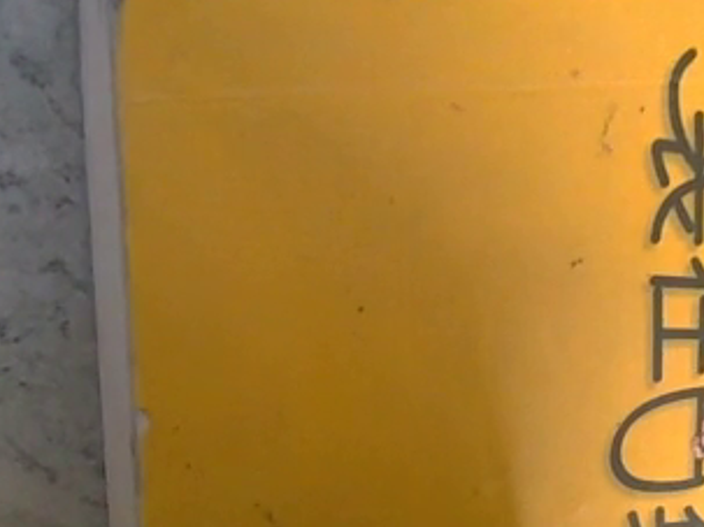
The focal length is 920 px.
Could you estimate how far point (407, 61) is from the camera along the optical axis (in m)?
0.07

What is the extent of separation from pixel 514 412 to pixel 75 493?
0.139 ft

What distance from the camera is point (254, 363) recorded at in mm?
75

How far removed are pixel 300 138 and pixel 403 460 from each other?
31 millimetres

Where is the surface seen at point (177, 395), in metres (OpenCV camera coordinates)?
(-0.014, 0.011, 0.072)

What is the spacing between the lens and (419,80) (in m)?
0.07

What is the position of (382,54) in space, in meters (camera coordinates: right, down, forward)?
(0.002, -0.017, 0.073)

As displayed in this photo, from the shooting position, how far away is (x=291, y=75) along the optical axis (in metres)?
0.07

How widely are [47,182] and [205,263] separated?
0.053ft

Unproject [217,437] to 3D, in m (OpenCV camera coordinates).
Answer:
(-0.011, 0.014, 0.075)

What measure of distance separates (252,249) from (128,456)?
0.065 feet

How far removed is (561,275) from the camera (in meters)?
0.09

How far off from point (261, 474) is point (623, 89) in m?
0.05

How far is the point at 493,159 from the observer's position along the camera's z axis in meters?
0.08

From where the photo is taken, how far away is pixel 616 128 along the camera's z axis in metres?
0.09

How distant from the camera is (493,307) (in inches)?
3.30

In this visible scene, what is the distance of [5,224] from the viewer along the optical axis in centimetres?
7.5

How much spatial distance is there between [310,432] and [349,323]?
0.033 feet
